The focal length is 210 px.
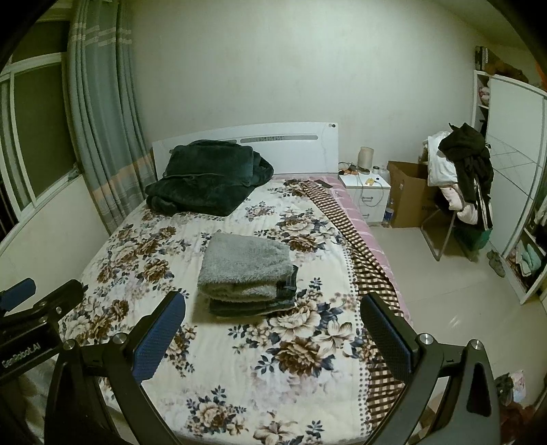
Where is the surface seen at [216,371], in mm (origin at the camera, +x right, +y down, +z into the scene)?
(-189, 463, 581)

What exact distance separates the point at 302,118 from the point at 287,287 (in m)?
1.647

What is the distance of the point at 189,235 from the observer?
1.187 meters

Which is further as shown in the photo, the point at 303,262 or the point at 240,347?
the point at 303,262

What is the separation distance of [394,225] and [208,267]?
76.82 inches

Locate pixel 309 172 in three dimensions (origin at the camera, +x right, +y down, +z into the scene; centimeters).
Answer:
(36.5, -60.7, 203.6)

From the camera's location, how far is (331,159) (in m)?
1.961

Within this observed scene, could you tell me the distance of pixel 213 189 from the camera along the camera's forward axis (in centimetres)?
147.0

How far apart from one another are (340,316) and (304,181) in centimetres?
132.6

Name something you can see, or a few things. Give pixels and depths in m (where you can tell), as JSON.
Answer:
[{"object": "white nightstand", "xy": [371, 195], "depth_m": 1.819}, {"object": "wardrobe", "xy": [513, 171]}, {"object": "cardboard box", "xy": [409, 195], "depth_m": 1.738}]

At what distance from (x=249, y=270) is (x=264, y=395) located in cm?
44.9

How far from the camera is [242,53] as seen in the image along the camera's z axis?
4.641 ft

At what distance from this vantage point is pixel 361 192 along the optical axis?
1.808 meters

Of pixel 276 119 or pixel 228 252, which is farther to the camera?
pixel 276 119

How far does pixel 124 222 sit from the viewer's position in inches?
54.45

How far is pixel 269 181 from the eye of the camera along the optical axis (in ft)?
6.096

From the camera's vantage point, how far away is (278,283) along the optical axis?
846mm

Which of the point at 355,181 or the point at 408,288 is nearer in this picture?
the point at 408,288
